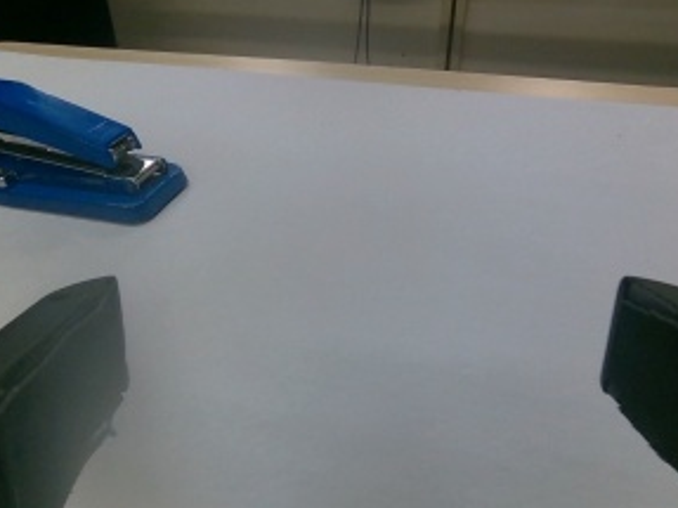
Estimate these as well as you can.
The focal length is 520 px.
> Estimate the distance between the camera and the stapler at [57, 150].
26.1 centimetres
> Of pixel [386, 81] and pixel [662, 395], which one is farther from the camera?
Pixel [386, 81]
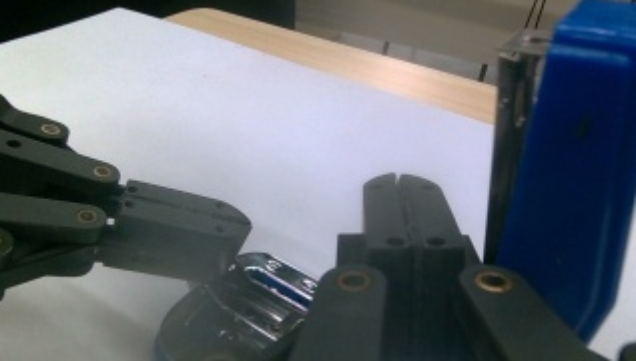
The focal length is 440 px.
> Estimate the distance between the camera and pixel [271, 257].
17.4 centimetres
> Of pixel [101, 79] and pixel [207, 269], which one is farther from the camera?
Pixel [101, 79]
